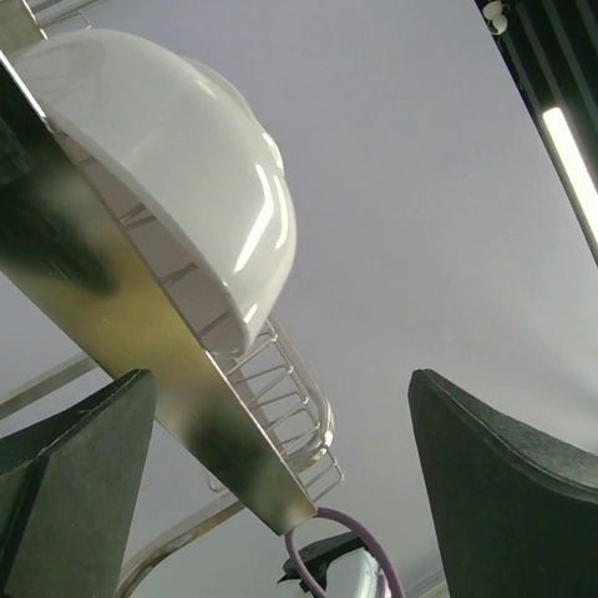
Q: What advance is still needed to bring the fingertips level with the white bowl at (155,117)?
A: 3.3 centimeters.
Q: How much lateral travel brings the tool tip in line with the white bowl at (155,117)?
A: 3.0 centimeters to the left.
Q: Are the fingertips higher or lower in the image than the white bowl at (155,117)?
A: Lower.
